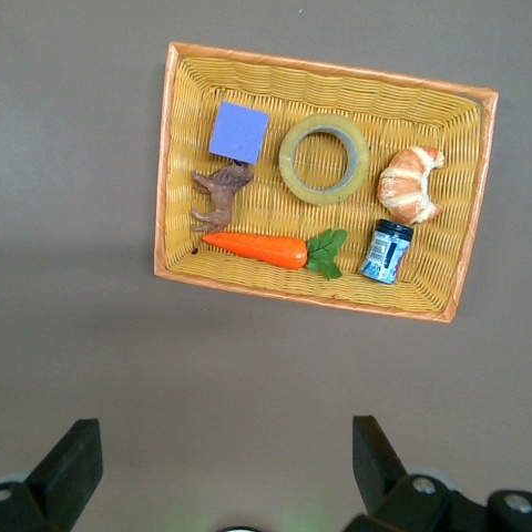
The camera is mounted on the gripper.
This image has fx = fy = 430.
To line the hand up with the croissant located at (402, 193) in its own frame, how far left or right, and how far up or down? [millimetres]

The gripper should go 198 millimetres right and 109 millimetres up.

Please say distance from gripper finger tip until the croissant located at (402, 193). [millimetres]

Estimated at 446 millimetres.

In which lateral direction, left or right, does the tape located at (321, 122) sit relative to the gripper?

Right, no doubt.

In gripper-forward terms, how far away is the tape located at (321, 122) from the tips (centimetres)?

Around 38.5 centimetres forward.

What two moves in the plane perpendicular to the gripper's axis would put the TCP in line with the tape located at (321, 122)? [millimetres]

To line the gripper up with the tape located at (321, 122) in its own frame, it should move 95 millimetres right and 195 millimetres up.

